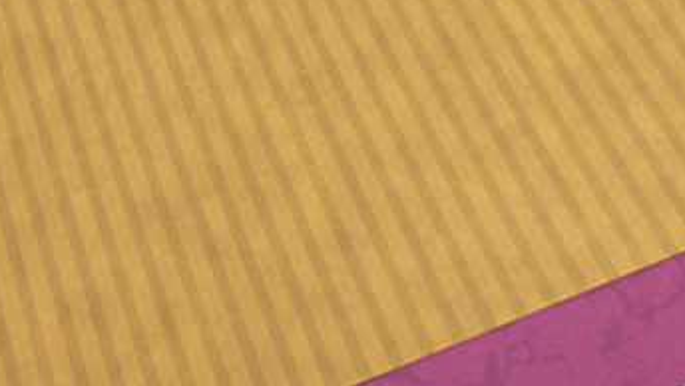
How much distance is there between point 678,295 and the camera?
0.34 metres

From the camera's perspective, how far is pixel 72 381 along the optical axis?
130.7 cm

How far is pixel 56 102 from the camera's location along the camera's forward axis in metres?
1.48

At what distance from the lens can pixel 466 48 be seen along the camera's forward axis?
147.4 centimetres

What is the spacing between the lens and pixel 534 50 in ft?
4.81
